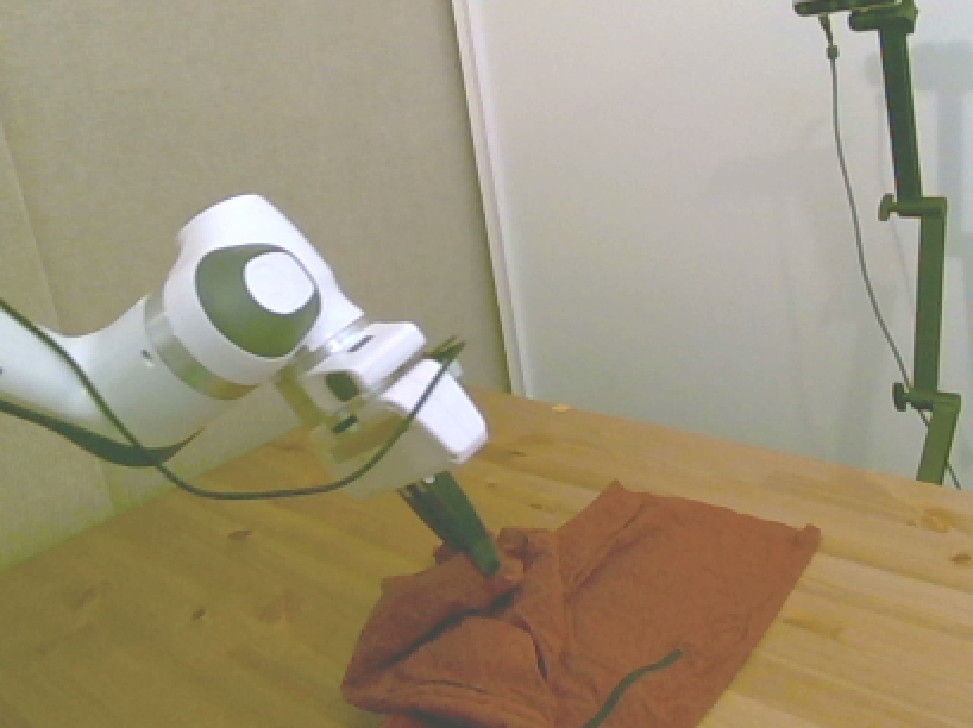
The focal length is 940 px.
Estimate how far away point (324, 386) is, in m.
0.69
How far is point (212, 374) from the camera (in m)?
0.61
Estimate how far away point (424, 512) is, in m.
0.75
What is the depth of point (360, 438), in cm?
74.1
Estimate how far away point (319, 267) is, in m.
0.72
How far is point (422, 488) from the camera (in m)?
0.73
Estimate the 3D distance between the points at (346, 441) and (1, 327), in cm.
26.9
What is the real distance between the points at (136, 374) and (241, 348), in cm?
7.5
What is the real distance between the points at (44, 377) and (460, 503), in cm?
31.0
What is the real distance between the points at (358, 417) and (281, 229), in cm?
15.3
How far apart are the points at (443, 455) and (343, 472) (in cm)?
15.8
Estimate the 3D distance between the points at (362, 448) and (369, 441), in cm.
1.8
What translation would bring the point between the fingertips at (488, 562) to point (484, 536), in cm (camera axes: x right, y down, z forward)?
-0.3, -2.3, -0.7
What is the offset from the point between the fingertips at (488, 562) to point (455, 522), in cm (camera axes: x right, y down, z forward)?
-2.5, -3.8, -2.1
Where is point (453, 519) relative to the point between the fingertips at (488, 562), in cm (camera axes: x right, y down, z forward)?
-2.6, -4.0, -2.2
